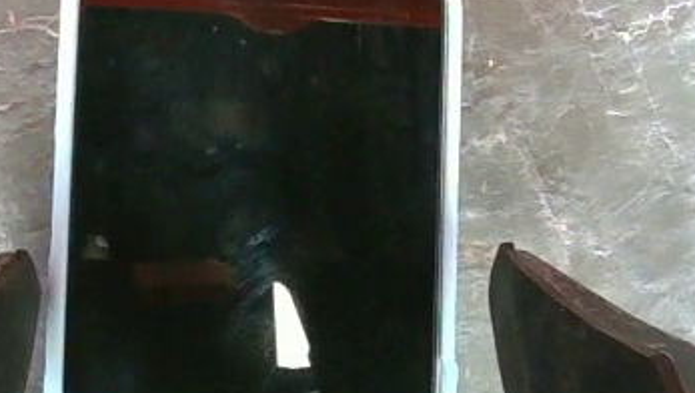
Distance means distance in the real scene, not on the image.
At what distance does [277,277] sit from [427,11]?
6.1cm

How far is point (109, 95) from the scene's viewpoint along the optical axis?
0.531 ft

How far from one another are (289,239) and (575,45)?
0.07 metres

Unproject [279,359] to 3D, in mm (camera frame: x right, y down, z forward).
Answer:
(-14, 32, 169)

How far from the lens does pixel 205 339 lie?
0.17 metres

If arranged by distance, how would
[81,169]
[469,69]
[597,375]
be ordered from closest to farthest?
[597,375] < [81,169] < [469,69]

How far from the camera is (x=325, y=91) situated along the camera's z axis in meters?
0.17

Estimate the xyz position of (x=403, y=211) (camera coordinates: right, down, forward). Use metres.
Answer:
(0.011, 0.003, 0.174)

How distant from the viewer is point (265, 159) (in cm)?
16.8

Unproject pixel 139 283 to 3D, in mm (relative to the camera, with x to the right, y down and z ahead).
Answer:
(-40, 17, 163)

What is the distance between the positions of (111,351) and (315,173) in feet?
0.17

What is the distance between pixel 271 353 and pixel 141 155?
0.05 m

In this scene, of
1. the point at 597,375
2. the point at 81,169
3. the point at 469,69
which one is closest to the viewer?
the point at 597,375

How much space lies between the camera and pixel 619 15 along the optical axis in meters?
0.19

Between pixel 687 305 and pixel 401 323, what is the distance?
0.07m

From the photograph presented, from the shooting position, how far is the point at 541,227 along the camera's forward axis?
0.18 metres

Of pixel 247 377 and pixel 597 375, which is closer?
pixel 597 375

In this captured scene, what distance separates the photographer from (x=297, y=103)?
17.0 cm

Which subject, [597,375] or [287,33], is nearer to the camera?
[597,375]

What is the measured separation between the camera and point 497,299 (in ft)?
0.49

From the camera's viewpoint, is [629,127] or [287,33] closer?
[287,33]

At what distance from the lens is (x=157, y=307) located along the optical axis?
16.4 cm
